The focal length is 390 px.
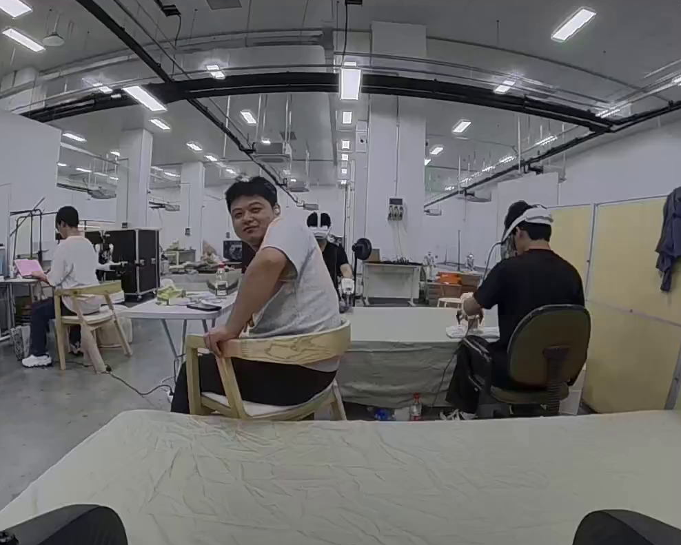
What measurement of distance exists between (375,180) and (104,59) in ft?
18.314

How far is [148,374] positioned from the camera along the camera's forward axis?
8.981 feet

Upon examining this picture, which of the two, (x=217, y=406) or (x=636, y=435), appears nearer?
(x=636, y=435)

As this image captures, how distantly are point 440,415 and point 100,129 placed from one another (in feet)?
28.181

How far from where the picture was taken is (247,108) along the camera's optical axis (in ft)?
25.109

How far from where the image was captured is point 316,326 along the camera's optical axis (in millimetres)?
1245

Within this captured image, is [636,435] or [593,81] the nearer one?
[636,435]

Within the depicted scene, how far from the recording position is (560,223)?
271.5cm

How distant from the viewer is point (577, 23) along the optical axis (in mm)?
5101

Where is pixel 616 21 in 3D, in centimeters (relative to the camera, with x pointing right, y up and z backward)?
(457.1, 446.7, -472.4)

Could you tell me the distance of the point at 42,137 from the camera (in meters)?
4.875

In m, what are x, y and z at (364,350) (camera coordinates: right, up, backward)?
(0.125, -0.408, -2.027)

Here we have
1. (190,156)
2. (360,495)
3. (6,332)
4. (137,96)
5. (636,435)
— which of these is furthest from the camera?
(190,156)

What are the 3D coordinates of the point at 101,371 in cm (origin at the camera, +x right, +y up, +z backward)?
(-189.5, -73.4, -266.4)

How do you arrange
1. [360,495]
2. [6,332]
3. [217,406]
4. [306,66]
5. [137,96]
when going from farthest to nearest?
[306,66] > [137,96] > [6,332] > [217,406] > [360,495]

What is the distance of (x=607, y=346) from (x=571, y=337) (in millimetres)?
902

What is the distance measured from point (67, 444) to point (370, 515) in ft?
5.776

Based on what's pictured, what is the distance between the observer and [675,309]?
1475 mm

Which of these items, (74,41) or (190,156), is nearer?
(74,41)

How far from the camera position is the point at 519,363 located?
4.830 ft

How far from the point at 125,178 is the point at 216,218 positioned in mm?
2199

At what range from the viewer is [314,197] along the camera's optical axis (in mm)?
7943

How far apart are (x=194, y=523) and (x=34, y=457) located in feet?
4.996
